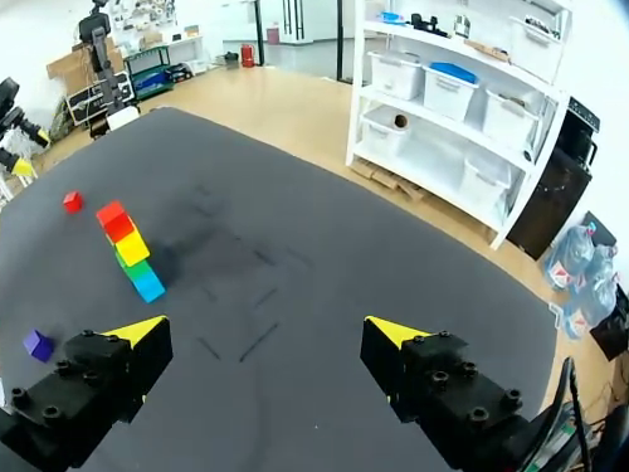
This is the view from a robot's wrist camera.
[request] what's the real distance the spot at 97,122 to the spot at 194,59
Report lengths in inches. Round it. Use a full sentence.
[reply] The segment joining the spot at 97,122 and the spot at 194,59 has a length of 80 inches.
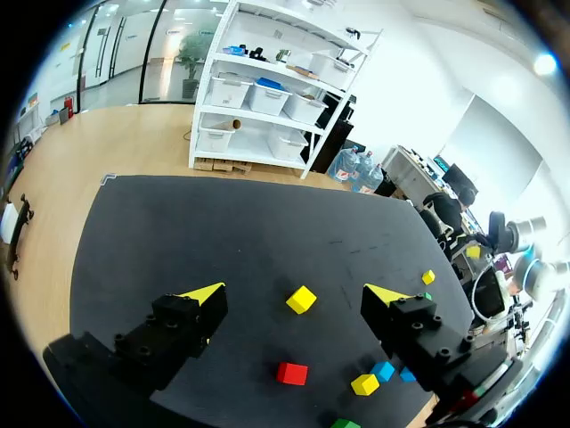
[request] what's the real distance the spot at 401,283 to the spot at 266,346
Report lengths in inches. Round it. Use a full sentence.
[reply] The segment joining the spot at 401,283 and the spot at 266,346 has a length of 15 inches.
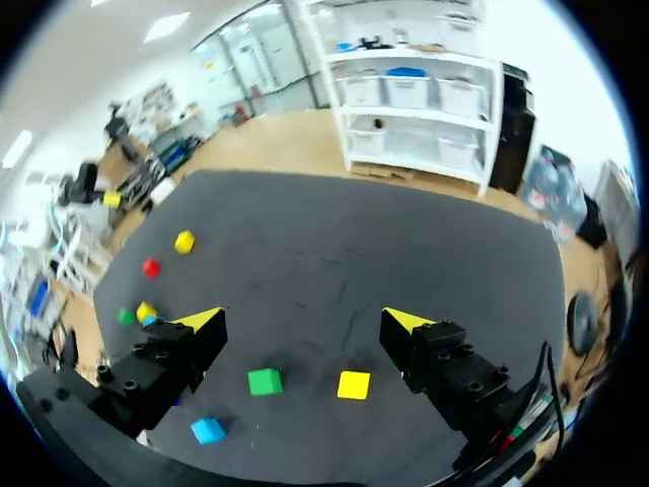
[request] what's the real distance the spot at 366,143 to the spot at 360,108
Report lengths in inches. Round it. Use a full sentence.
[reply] The segment joining the spot at 366,143 and the spot at 360,108 has a length of 11 inches.
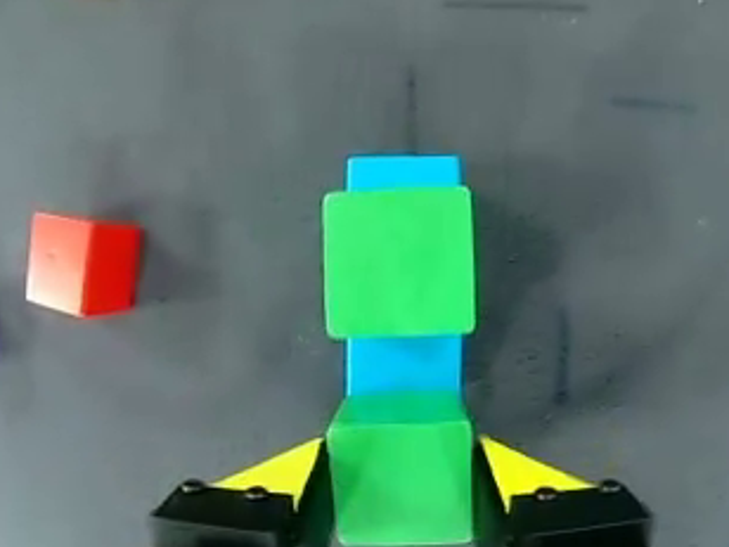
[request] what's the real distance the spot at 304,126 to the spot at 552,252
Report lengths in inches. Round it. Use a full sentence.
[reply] The segment joining the spot at 304,126 and the spot at 552,252 has a length of 4 inches.
